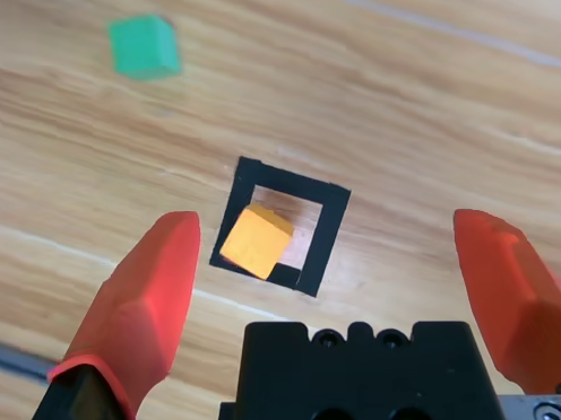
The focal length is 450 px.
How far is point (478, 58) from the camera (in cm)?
37.2
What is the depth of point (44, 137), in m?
0.399
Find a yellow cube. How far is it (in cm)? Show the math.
Position in the image: (260, 236)
Edges: (234, 226), (282, 254)
Size in the image = sqrt((282 - 234)**2 + (254 - 226)**2) = 56 px
Actual size ~ 4.0 cm
Distance from the camera = focal length * actual size / size in the image = 450 * 4.0 / 56 = 32.1 cm
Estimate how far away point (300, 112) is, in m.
0.385
